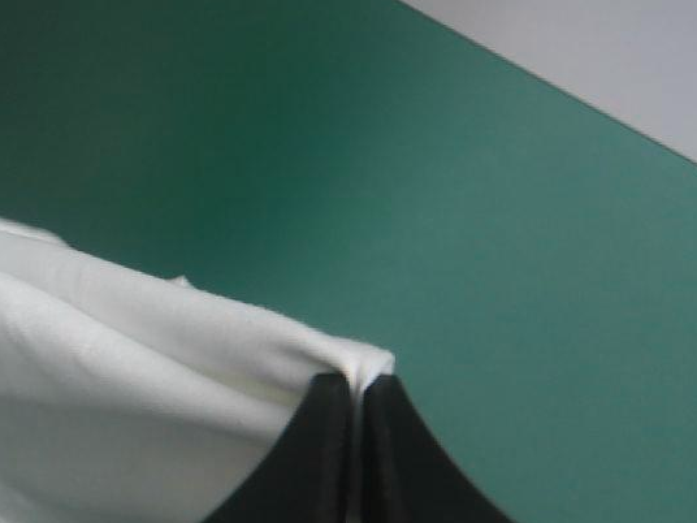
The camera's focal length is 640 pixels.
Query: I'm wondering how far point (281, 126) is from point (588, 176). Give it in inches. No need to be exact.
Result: 11 inches
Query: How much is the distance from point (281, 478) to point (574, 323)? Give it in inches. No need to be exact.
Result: 18 inches
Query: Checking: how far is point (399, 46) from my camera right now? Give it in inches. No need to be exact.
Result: 23 inches
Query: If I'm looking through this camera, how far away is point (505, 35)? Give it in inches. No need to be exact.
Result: 25 inches
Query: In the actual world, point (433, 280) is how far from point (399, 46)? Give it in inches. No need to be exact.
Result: 9 inches
